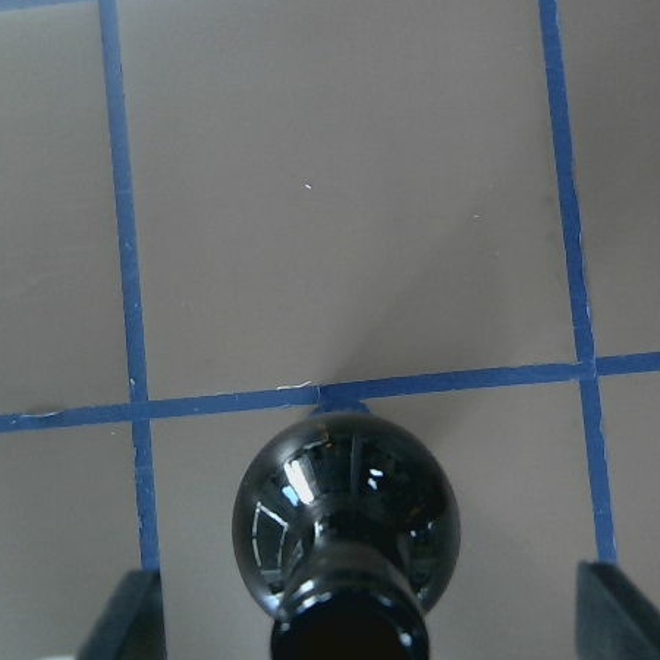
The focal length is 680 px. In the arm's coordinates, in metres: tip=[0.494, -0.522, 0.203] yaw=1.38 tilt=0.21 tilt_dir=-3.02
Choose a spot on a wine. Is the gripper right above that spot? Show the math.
Wine: pixel (348, 530)
Where the gripper would land: (365, 580)
Offset right in the image ≈ -0.004 m
Offset up in the image ≈ 0.008 m
Image right, in the arm's axes = (cos(yaw), sin(yaw)) = (cos(1.38), sin(1.38)) = (0.190, 0.982)
Image up, in the arm's axes = (-sin(yaw), cos(yaw)) = (-0.982, 0.190)
Move = offset right × image right + offset up × image up = -0.004 × (0.190, 0.982) + 0.008 × (-0.982, 0.190) = (-0.009, -0.002) m
Goal = tip + move = (0.494, -0.522) + (-0.009, -0.002) = (0.485, -0.524) m
Distance to move = √((-0.009)² + (-0.002)²) = 0.009 m
Lined up (within 0.02 m)? 0.009 < 0.02, so yes
